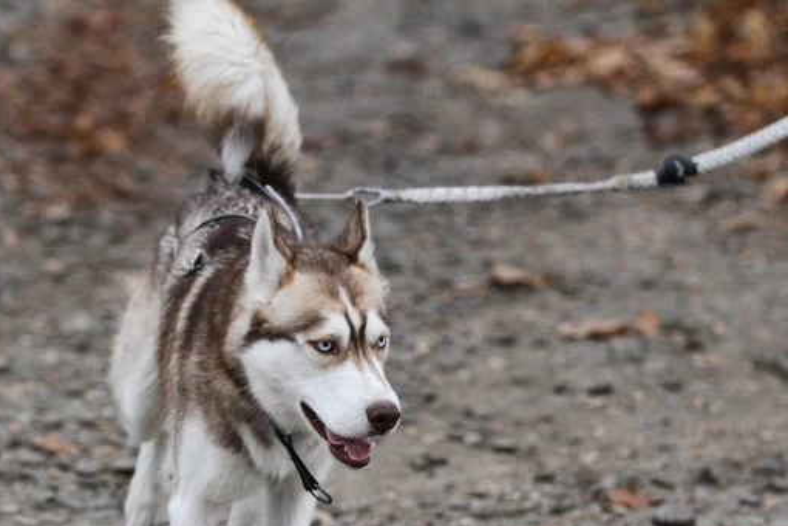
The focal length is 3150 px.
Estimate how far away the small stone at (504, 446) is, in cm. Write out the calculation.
Endpoints: (489, 445), (519, 447)
Actual span ≈ 15.4 cm
Span in the image = √((519 - 489)² + (447 - 445)²) = 30 px
Depth = focal length · actual span / span in the image = 3150 · 15.4 / 30 = 1617.0 cm
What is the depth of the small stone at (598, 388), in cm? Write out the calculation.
Endpoints: (585, 392), (614, 387)
Actual span ≈ 16.1 cm
Span in the image = √((614 - 585)² + (392 - 387)²) = 29 px
Depth = focal length · actual span / span in the image = 3150 · 16.1 / 29 = 1748.8 cm
